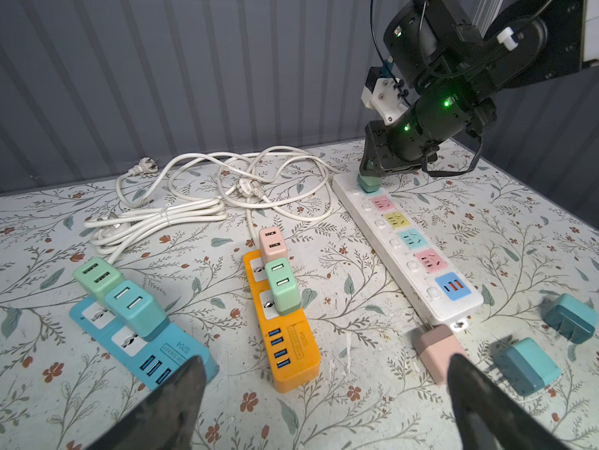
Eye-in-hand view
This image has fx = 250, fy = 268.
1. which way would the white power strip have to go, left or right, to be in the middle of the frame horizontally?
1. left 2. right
1.
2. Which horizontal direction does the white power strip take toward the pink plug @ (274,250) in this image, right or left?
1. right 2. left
2.
